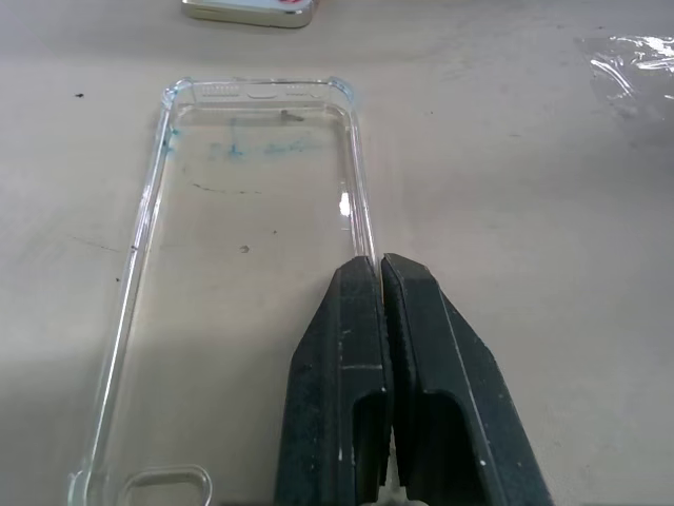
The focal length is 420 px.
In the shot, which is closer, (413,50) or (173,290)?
(173,290)

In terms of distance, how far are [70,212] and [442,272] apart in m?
0.10

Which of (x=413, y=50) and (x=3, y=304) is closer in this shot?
(x=3, y=304)

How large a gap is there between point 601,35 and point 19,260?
8.44 inches

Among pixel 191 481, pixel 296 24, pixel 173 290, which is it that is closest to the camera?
pixel 191 481

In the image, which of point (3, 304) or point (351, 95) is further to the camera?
point (351, 95)

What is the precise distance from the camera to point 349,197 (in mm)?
114

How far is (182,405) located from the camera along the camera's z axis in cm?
9.0

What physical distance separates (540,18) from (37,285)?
20.2cm

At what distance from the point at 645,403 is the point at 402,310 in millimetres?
61

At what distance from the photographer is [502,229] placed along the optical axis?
0.11 metres

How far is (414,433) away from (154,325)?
0.07 m

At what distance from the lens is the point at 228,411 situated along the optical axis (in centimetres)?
8.9

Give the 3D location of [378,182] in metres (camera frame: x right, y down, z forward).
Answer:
(0.012, -0.020, 0.118)

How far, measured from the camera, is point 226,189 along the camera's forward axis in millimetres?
122

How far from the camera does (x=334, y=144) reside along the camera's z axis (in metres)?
0.12

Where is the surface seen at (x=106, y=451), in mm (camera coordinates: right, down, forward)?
(-47, 41, 84)

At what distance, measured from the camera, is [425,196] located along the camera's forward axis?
117mm

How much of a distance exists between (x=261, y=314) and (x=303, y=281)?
15 millimetres

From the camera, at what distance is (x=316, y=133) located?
0.431 ft

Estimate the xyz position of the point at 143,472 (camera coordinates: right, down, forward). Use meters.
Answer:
(-0.039, 0.044, 0.083)

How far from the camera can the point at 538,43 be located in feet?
0.53

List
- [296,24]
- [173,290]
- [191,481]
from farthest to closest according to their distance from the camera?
1. [296,24]
2. [173,290]
3. [191,481]
